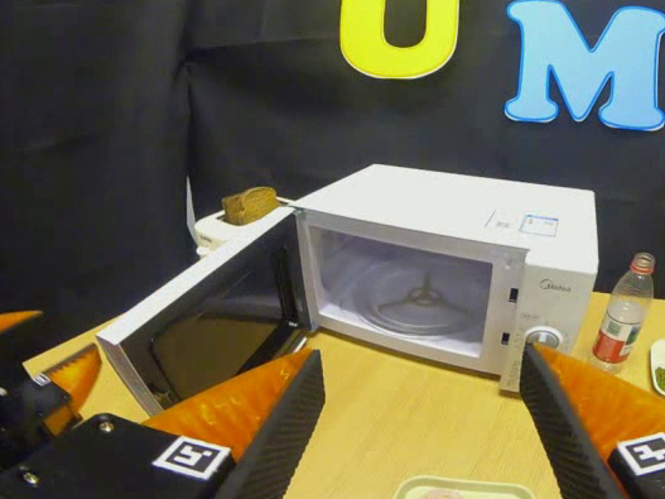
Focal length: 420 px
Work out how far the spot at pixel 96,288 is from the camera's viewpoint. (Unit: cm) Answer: 114.4 centimetres
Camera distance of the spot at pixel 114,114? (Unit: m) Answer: 1.030 metres
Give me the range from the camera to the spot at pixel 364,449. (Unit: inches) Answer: 17.2 inches
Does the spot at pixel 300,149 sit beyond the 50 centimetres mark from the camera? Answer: Yes
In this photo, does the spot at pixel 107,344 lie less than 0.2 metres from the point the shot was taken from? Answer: No
